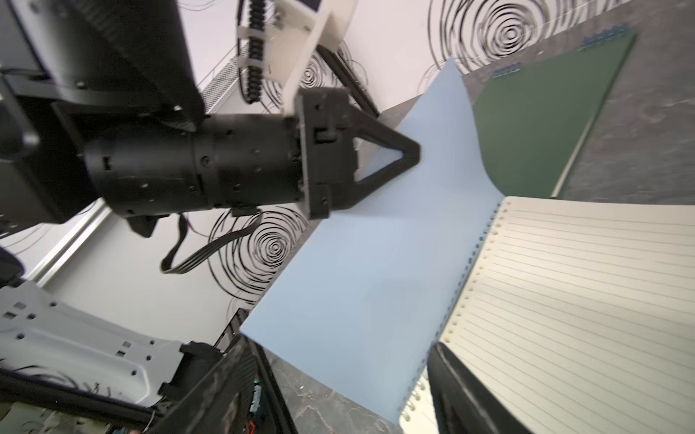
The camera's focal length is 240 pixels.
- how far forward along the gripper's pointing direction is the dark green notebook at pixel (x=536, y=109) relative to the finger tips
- Estimated 31.3 cm.
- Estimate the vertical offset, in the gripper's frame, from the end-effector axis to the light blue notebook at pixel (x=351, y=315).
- Move 6.8 cm down.
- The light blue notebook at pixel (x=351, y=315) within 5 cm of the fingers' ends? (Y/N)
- N
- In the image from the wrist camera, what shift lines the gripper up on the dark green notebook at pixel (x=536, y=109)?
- About 27.8 cm right and 6.1 cm up.
